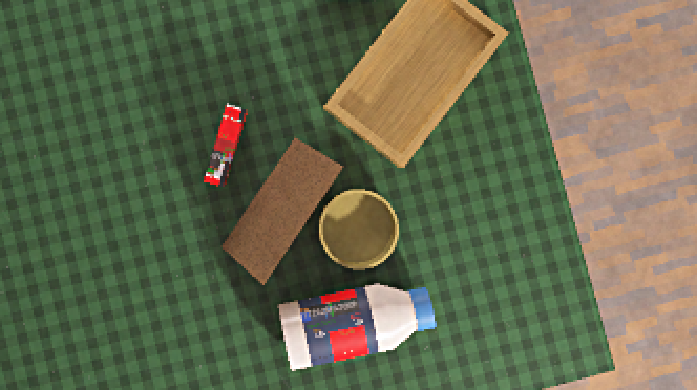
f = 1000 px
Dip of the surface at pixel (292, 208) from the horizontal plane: 57°
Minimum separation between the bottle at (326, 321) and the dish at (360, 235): 0.013 metres
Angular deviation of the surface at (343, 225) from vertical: 90°
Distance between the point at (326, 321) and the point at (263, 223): 0.086 metres
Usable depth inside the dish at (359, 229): 0.020 metres
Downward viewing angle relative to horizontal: 85°
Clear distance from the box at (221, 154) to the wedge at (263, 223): 0.024 metres
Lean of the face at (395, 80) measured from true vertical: 90°
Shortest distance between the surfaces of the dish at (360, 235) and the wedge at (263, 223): 0.008 metres
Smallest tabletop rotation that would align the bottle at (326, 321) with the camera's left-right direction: 12°
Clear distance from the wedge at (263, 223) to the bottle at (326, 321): 0.022 metres
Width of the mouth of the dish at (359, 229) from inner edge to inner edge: 0.054 metres
